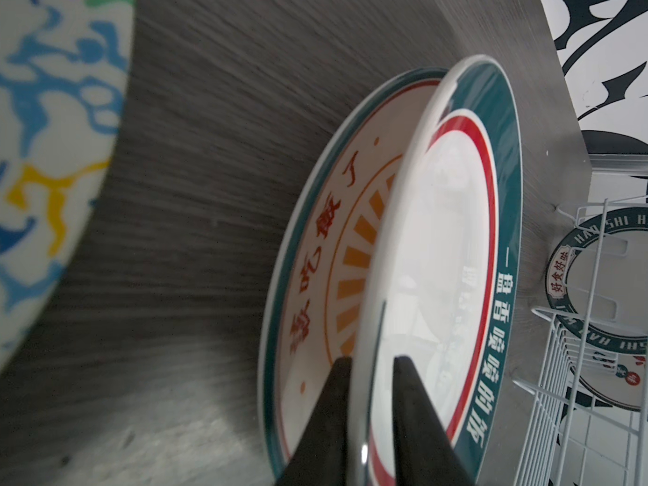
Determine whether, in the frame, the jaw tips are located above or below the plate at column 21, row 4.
below
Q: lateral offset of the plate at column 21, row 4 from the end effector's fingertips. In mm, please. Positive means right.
-62
